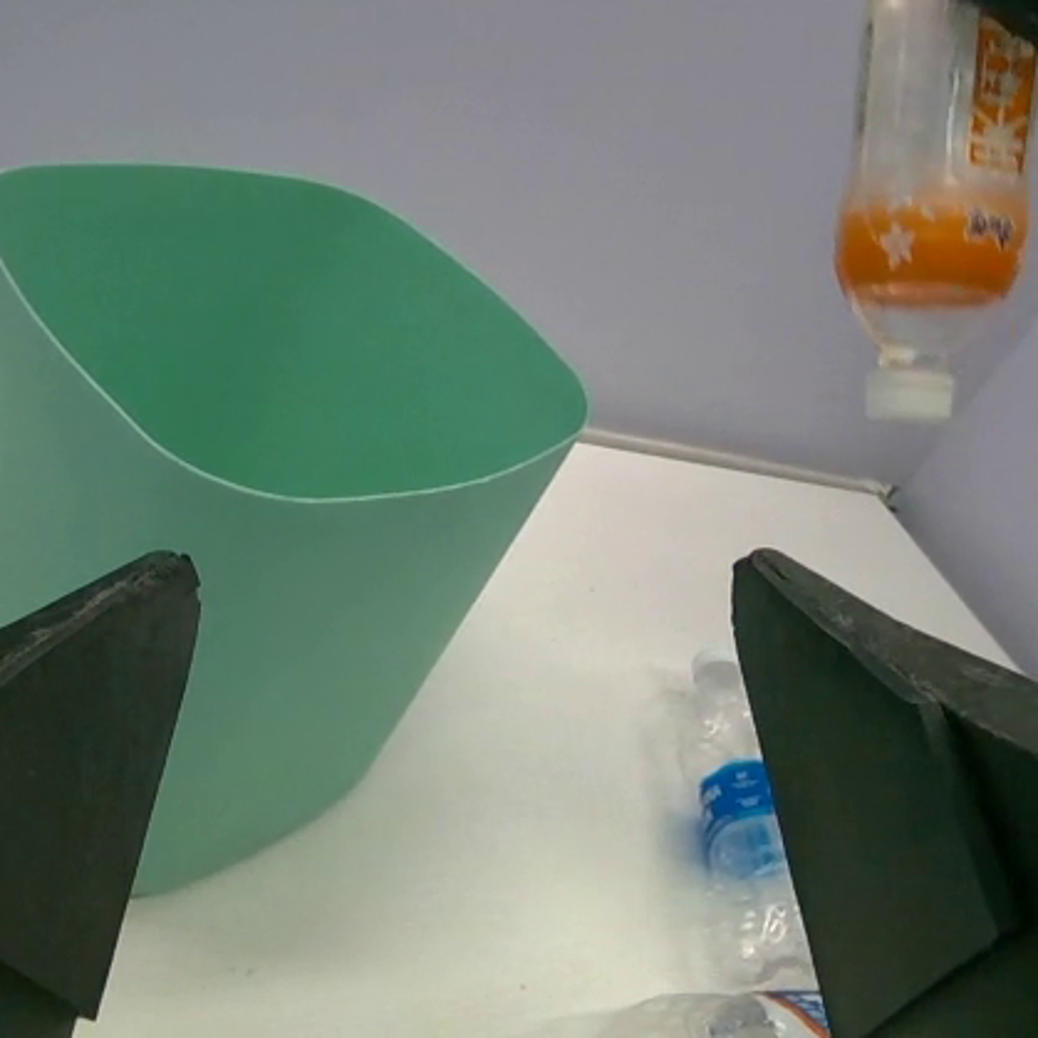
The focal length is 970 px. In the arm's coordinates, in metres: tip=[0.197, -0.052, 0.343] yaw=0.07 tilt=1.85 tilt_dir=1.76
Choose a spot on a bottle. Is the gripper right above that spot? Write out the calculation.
Bottle: at (932, 221)
Going straight down, the gripper lands: below the image
Error right in the image ≈ 0.148 m
Error up in the image ≈ 0.200 m
Image right, in the arm's axes = (cos(yaw), sin(yaw)) = (cos(0.07), sin(0.07)) = (0.998, 0.070)
Image up, in the arm's axes = (-sin(yaw), cos(yaw)) = (-0.070, 0.998)
Move = error right * image right + error up * image up = 0.148 * (0.998, 0.070) + 0.200 * (-0.070, 0.998) = (0.134, 0.210) m
New position = tip + move = (0.197, -0.052) + (0.134, 0.210) = (0.331, 0.158) m
Length of the move = sqrt(0.134^2 + 0.210^2) = 0.249 m
Lined up (within 0.02 m)? 0.249 >= 0.02, so no
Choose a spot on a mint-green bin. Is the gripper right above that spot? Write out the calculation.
Mint-green bin: at (229, 367)
Going straight down, the gripper lands: below the image
Error right in the image ≈ -0.070 m
Error up in the image ≈ 0.322 m
Image right, in the arm's axes = (cos(yaw), sin(yaw)) = (cos(0.07), sin(0.07)) = (0.998, 0.070)
Image up, in the arm's axes = (-sin(yaw), cos(yaw)) = (-0.070, 0.998)
Move = error right * image right + error up * image up = -0.070 * (0.998, 0.070) + 0.322 * (-0.070, 0.998) = (-0.092, 0.316) m
New position = tip + move = (0.197, -0.052) + (-0.092, 0.316) = (0.105, 0.264) m
Length of the move = sqrt((-0.092)^2 + 0.316^2) = 0.329 m
Lined up (within 0.02 m)? 0.329 >= 0.02, so no
